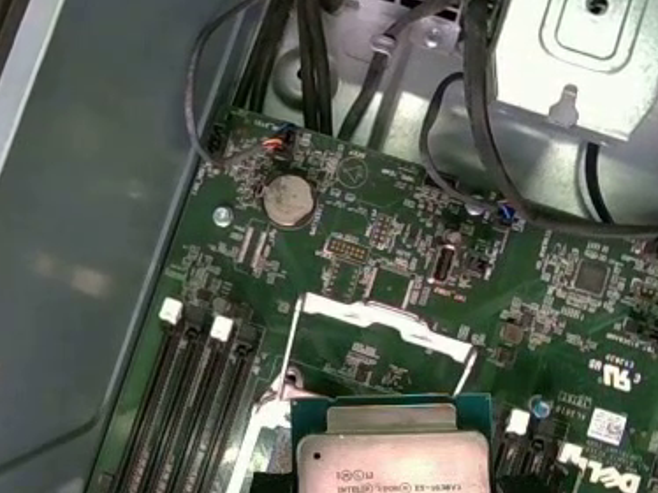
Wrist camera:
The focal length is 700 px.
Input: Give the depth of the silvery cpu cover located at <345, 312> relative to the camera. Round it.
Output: The camera is separated from the silvery cpu cover located at <345, 312> by 28 cm.
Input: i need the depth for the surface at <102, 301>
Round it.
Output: The surface at <102, 301> is at a depth of 24 cm.
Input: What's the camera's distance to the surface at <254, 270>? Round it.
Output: From the look of it, the surface at <254, 270> is 28 cm from the camera.
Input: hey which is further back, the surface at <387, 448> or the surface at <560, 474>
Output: Looking at the surface at <387, 448> and the surface at <560, 474>, the one further back is the surface at <560, 474>.
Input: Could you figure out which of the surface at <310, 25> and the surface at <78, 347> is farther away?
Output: In terms of distance to the camera, between the surface at <310, 25> and the surface at <78, 347> the larger belongs to the surface at <310, 25>.
